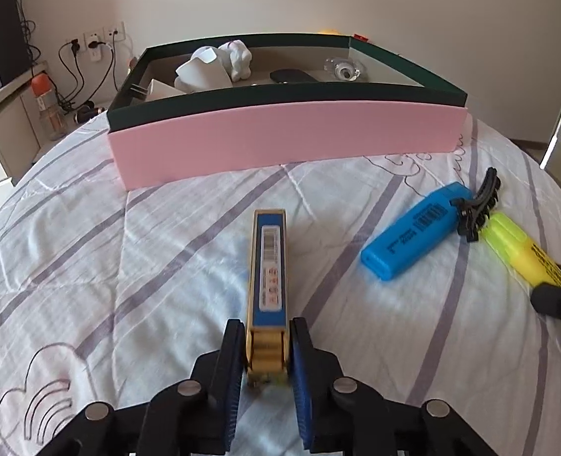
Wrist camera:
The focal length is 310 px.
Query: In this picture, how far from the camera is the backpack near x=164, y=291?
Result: Not in this picture
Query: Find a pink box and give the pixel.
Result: x=284, y=136
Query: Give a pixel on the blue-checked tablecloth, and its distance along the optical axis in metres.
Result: Can't see any blue-checked tablecloth
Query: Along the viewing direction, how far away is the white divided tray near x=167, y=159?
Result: Not in frame
